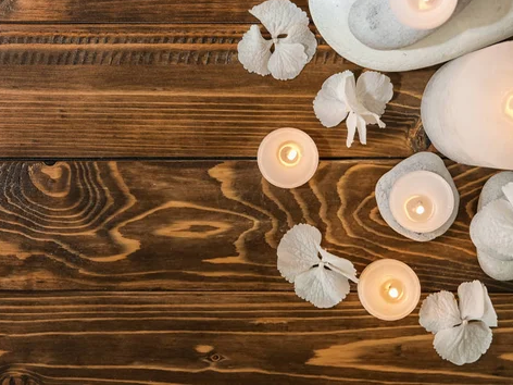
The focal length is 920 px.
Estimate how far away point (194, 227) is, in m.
0.585
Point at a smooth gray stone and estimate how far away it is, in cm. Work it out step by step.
Position in the image: (403, 170)
Edges: (408, 237), (421, 152)
Apparent size = sqrt((421 - 408)^2 + (237 - 152)^2) = 86 px
Real size ≈ 5.4 cm
Depth = focal length * real size / apparent size = 920 * 5.4 / 86 = 57.8 cm
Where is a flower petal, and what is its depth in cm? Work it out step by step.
Position in the image: (463, 343)
Edges: (434, 348), (491, 335)
Apparent size = sqrt((491 - 434)^2 + (348 - 335)^2) = 58 px
Real size ≈ 3.7 cm
Depth = focal length * real size / apparent size = 920 * 3.7 / 58 = 58.7 cm
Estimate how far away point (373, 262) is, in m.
0.579
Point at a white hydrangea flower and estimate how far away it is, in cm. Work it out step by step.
Position in the image: (314, 268)
Edges: (285, 234), (341, 299)
Apparent size = sqrt((341 - 285)^2 + (299 - 234)^2) = 86 px
Real size ≈ 5.4 cm
Depth = focal length * real size / apparent size = 920 * 5.4 / 86 = 57.8 cm
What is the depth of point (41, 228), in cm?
58.7
